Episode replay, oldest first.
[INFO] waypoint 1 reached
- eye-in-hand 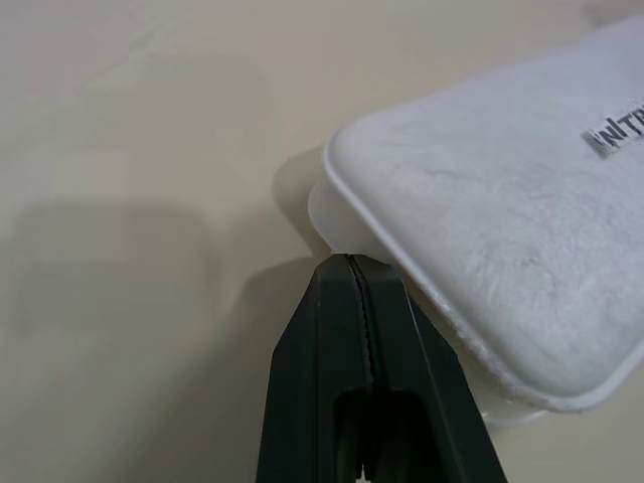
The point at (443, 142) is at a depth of 10 centimeters.
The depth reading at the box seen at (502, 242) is 8 centimeters.
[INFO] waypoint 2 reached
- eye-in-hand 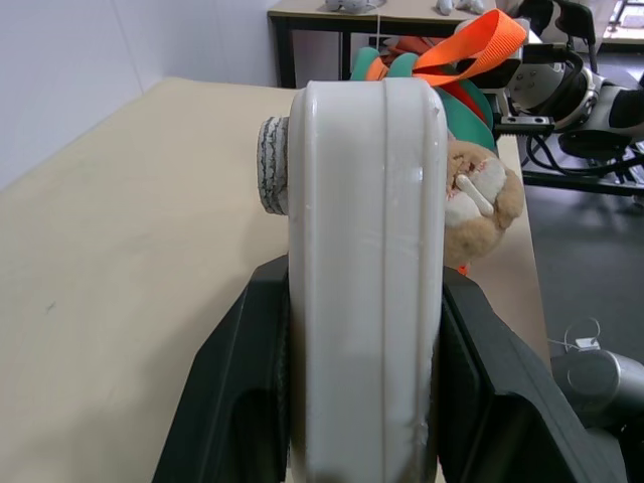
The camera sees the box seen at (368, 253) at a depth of 7 centimeters.
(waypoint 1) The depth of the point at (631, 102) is 12 centimeters.
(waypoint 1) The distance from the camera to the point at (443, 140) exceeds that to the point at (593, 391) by 3 centimeters.
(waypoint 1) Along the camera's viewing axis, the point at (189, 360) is 9 centimeters out.
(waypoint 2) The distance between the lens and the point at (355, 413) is 7 centimeters.
